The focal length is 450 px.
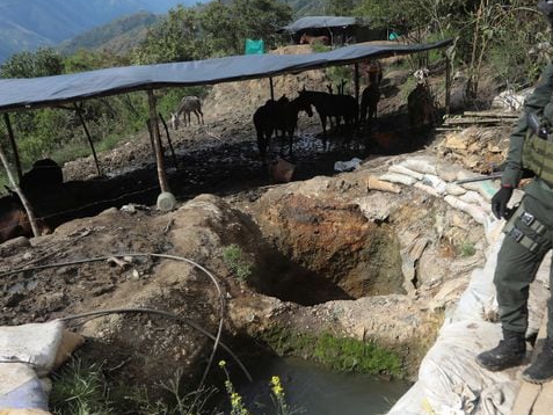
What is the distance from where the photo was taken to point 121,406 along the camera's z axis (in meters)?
3.14

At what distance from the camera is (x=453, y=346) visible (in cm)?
238

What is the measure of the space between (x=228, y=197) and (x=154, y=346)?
3741 mm

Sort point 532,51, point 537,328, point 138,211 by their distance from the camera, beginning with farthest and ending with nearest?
point 532,51 → point 138,211 → point 537,328

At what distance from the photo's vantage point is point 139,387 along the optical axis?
334 centimetres

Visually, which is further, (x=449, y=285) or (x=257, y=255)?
(x=257, y=255)

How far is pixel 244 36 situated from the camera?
2797 centimetres

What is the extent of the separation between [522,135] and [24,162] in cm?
1582

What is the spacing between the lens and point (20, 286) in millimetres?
4305

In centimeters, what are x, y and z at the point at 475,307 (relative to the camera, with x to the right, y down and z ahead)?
(128, 65, 276)

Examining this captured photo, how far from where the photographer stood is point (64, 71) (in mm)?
22892

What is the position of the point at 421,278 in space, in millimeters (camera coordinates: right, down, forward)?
(1703, 843, 5106)

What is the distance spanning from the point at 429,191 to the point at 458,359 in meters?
3.86

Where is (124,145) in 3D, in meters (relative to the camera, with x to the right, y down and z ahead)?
(-4.34, -1.74, 13.16)

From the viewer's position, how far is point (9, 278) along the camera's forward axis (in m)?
4.41

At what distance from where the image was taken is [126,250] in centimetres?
482

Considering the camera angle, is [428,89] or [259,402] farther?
[428,89]

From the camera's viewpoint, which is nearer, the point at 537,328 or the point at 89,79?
the point at 537,328

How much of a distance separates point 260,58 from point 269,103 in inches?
36.6

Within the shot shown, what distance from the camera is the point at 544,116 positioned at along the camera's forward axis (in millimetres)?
1967

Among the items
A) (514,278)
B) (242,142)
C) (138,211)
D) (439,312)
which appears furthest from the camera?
(242,142)

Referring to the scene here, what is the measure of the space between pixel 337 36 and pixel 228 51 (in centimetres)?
654

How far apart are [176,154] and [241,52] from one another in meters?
17.4
